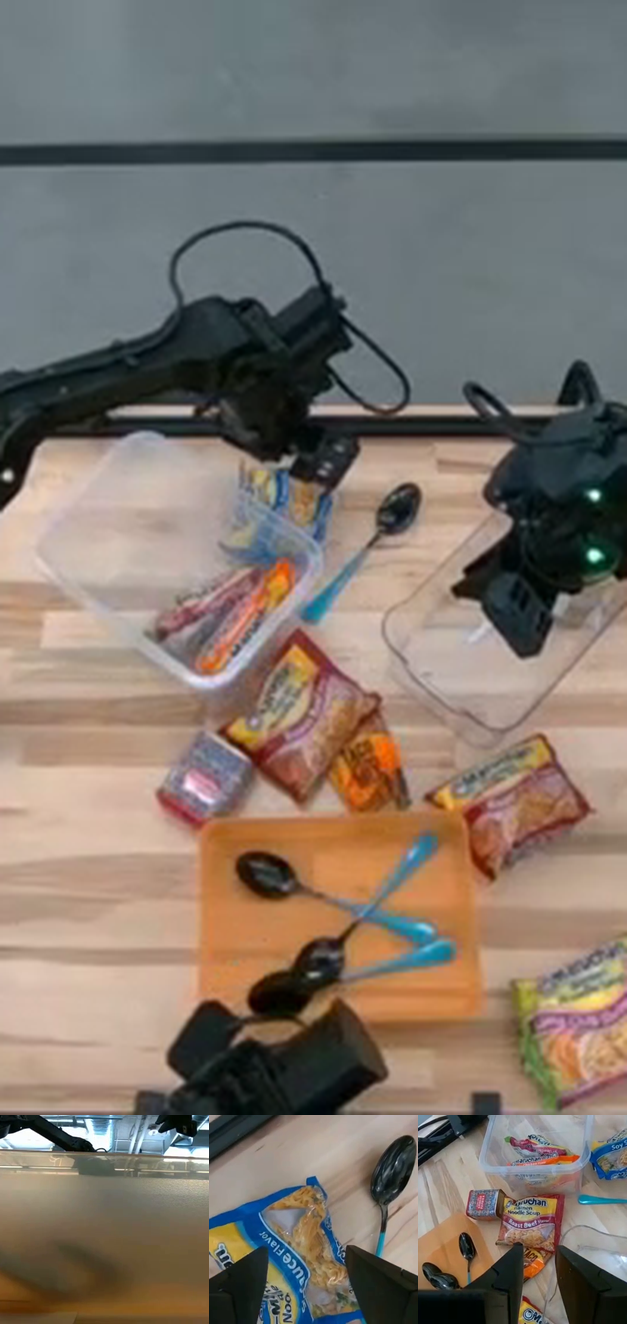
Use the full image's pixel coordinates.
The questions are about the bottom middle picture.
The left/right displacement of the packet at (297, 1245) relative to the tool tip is 0.7 centimetres left.
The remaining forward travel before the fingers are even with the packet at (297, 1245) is 2.5 centimetres.
